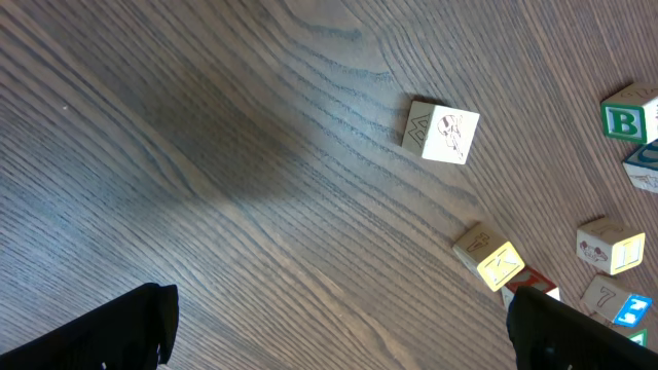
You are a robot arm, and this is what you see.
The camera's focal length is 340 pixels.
Question: Width across the white cube at (442, 126), please.
Answer: 38 millimetres

Question: What depth does the camera see the yellow-faced cube at (485, 251) at?
Answer: 228 millimetres

Question: What depth would a depth sensor at the camera report for the white cube at (442, 126)?
Answer: 187 millimetres

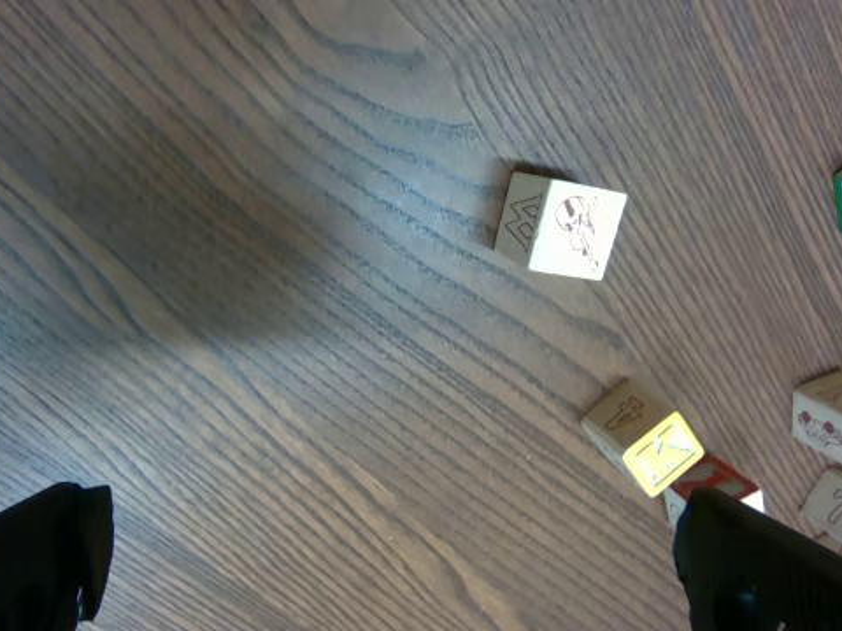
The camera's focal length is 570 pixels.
Question: Width across the cream cube at (558, 225), please.
Answer: 38 millimetres

Question: What depth does the camera see the cream cube at (558, 225) at?
Answer: 190 millimetres

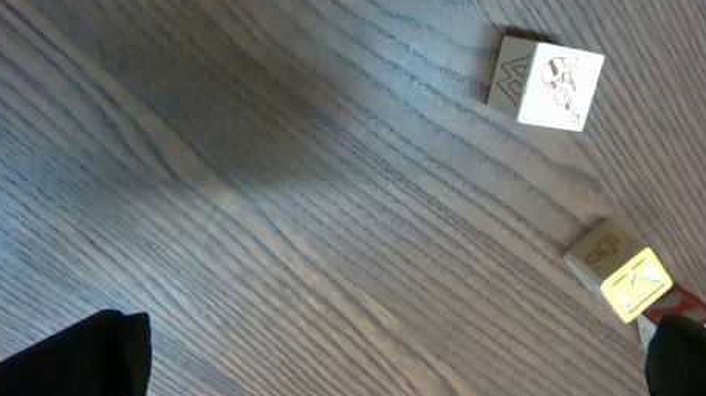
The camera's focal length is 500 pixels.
Question: What depth does the camera see the yellow-faced cube at (613, 262) at?
Answer: 228 millimetres

